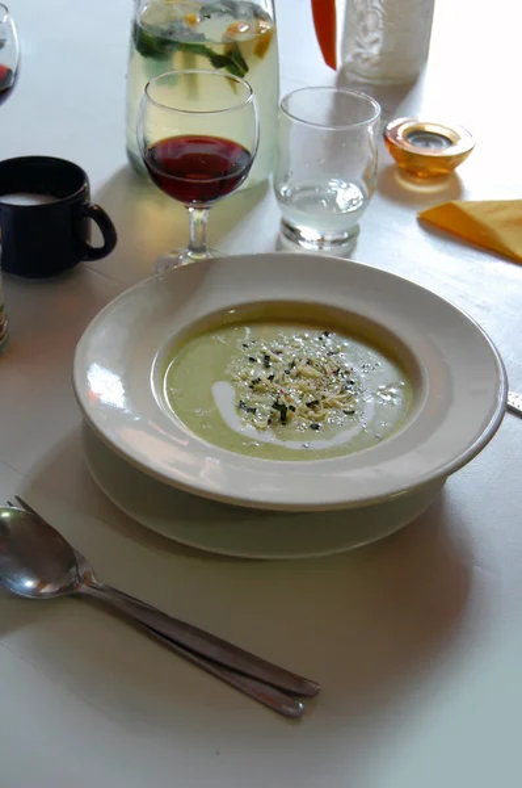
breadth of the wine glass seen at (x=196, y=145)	8.1 centimeters
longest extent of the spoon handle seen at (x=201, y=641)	13.6 centimeters
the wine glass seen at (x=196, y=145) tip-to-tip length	13.1 centimeters
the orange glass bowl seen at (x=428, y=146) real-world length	7.1 centimeters
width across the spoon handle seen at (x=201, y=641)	1.2 centimeters
